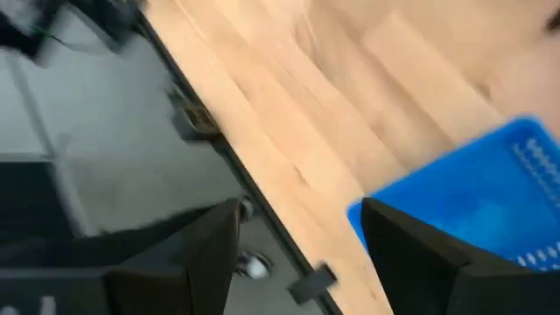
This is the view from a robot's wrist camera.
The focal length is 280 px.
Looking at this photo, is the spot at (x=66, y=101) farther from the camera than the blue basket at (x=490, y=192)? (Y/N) Y
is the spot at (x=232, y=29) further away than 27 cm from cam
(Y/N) Y
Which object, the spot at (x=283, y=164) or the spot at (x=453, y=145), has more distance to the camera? the spot at (x=283, y=164)
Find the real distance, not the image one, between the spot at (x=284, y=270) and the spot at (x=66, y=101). about 210.3 cm
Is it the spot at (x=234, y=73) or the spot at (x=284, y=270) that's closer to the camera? the spot at (x=234, y=73)
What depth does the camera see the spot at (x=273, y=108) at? about 34.9 cm
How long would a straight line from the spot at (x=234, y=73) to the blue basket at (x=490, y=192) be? about 31.2 cm
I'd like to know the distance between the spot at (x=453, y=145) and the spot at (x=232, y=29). about 29.8 cm
